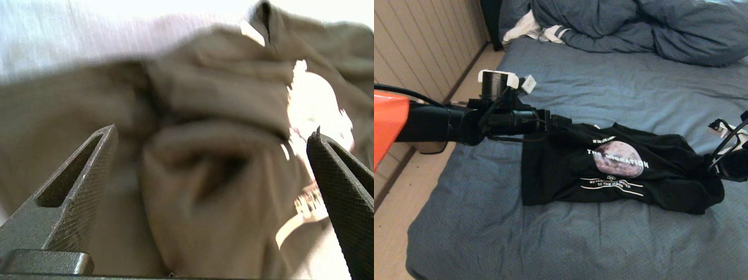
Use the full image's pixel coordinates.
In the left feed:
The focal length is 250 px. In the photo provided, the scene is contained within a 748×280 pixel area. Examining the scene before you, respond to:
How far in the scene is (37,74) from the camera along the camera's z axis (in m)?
0.16

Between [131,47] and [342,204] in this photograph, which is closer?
[342,204]

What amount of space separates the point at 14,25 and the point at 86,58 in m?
0.04

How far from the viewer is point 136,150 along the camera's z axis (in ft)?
0.60

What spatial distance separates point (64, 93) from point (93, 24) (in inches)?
2.18

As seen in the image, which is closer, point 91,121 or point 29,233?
point 29,233

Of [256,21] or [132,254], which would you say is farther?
[256,21]

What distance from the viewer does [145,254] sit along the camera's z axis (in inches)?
6.84

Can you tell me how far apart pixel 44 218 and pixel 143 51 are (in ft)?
0.51

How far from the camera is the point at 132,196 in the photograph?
176mm

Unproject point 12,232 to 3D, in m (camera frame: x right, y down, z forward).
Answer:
(-0.046, 0.025, 0.067)

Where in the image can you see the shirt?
[216, 163]

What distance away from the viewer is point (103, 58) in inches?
7.06

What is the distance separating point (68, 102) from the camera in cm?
16.2

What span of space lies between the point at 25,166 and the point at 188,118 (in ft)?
0.35

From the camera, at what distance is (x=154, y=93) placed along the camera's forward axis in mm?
191

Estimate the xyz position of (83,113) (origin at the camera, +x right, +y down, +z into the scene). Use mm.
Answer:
(-67, -18, 166)

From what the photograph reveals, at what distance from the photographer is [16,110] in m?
0.15
